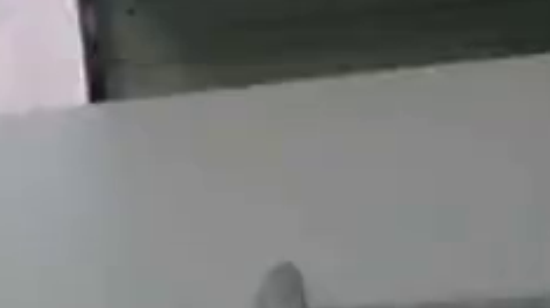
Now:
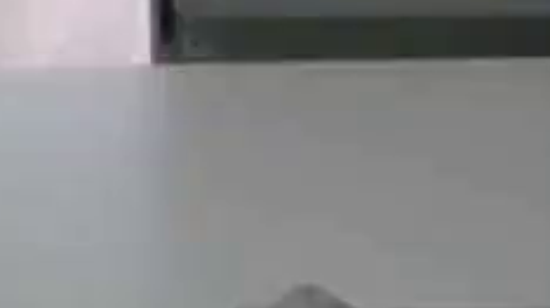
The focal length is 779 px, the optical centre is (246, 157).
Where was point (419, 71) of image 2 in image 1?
[435, 87]
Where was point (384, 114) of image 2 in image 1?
[405, 174]
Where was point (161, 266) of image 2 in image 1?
out of view
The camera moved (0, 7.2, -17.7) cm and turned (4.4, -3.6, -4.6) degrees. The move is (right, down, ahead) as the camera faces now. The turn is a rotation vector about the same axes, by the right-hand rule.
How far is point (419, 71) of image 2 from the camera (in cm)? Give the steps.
Same point in image 1: (435, 87)
Lens distortion: small
Without the rotation = (435, 87) rotated by (-4.4, 3.6, 4.6) degrees = (490, 164)
Disparity in y = 164 - 71 = 93 px
Pixels from centre = 164 - 157 = 7 px
Depth = (focal length * move down - pixels from centre * move ahead) / disparity = (779 * 7.2 - 7 * (-17.7)) / 93 = (5608.8 - (-123.9)) / 93 = 5732.7 / 93 = 61.6 cm
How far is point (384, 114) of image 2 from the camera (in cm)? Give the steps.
Same point in image 1: (405, 174)
Lens distortion: small
Without the rotation = (405, 174) rotated by (-4.4, 3.6, 4.6) degrees = (453, 250)
Disparity in y = 250 - 114 = 136 px
Pixels from centre = 250 - 157 = 93 px
Depth = (focal length * move down - pixels from centre * move ahead) / disparity = (779 * 7.2 - 93 * (-17.7)) / 136 = (5608.8 - (-1646.1)) / 136 = 7254.9 / 136 = 53.3 cm
